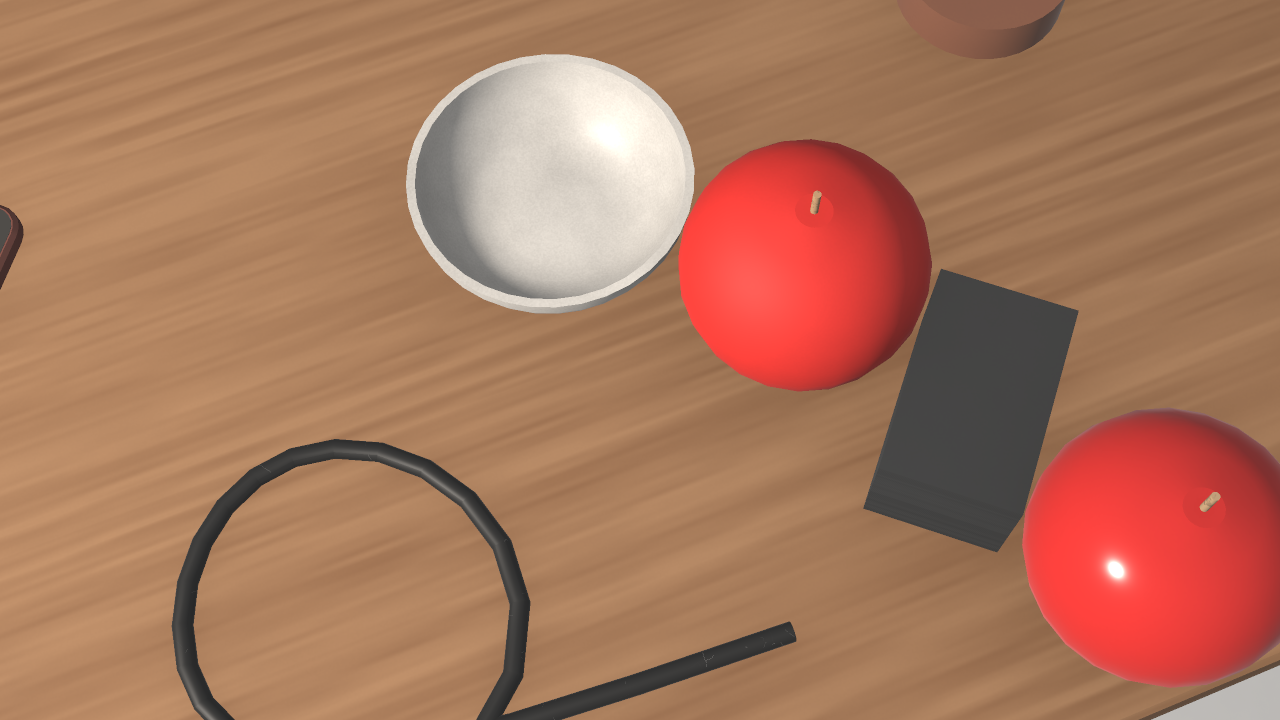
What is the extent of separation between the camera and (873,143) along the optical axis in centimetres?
58.6

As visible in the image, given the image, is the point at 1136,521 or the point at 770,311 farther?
the point at 770,311

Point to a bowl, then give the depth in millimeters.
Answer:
[550, 183], 577 millimeters

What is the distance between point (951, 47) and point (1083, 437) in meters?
0.180

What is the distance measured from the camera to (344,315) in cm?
56.2

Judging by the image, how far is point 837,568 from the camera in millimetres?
525

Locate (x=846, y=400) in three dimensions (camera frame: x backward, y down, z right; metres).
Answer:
(-0.548, 0.014, 0.070)

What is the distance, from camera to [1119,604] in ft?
1.494

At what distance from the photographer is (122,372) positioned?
1.818ft

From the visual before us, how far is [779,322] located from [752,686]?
11.6 centimetres

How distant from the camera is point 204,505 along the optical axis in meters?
0.535

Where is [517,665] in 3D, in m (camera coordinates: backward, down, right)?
(-0.507, 0.096, -0.038)

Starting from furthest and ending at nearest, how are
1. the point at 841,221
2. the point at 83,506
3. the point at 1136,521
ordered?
the point at 83,506, the point at 841,221, the point at 1136,521

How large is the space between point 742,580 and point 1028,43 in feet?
0.755

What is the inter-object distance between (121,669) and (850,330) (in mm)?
254

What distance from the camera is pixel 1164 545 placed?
450 mm

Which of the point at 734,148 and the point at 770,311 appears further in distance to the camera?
the point at 734,148

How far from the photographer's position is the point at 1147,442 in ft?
1.529
